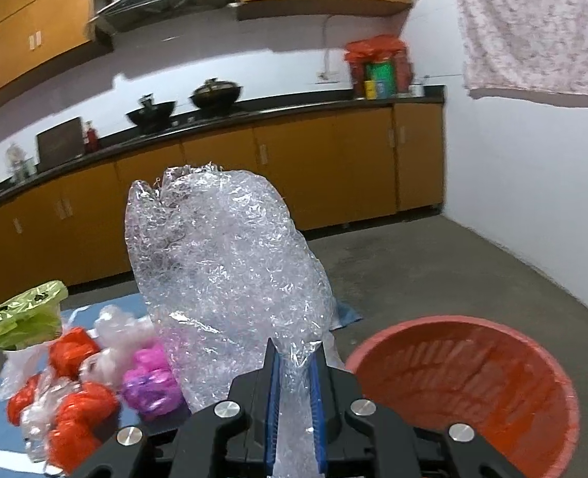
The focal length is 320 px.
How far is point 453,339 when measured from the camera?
375mm

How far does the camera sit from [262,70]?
1952 mm

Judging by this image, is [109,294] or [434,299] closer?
[434,299]

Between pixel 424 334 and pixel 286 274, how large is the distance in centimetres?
33.4

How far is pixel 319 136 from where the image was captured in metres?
1.650

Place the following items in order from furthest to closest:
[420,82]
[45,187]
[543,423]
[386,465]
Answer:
[420,82]
[45,187]
[543,423]
[386,465]

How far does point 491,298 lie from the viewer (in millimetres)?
1136

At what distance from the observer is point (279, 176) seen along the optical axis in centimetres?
169.3

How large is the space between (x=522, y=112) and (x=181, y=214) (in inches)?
62.72

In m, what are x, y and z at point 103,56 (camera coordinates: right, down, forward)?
(-1.307, -1.302, 1.651)

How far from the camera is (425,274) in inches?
54.59

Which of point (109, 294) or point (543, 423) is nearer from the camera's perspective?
point (543, 423)

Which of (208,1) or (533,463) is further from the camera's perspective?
(208,1)

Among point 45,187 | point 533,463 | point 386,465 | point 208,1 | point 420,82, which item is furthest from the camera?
point 420,82

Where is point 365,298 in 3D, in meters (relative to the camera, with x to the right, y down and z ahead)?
(0.300, 0.247, 1.290)

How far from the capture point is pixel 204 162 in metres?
1.577

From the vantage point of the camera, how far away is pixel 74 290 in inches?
67.02

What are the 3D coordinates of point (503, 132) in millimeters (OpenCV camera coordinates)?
(1038, -558, 1279)

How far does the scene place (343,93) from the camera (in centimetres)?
209.8

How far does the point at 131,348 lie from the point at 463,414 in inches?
18.88

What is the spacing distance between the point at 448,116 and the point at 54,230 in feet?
8.023

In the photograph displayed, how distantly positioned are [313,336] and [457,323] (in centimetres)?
34.1

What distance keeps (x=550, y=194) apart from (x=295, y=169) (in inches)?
51.18
